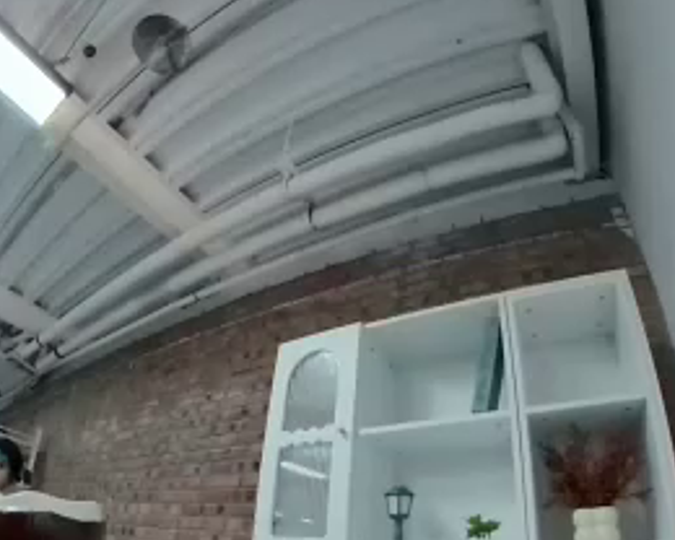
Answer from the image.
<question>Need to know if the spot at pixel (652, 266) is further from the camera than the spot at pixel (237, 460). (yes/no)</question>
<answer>no</answer>
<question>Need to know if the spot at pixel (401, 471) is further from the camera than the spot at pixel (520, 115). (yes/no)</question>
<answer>no</answer>
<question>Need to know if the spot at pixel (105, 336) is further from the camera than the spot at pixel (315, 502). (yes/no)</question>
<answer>yes</answer>
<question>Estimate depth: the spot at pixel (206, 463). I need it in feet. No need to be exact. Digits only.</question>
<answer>5</answer>
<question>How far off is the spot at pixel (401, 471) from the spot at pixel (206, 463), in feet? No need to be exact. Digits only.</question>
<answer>3</answer>
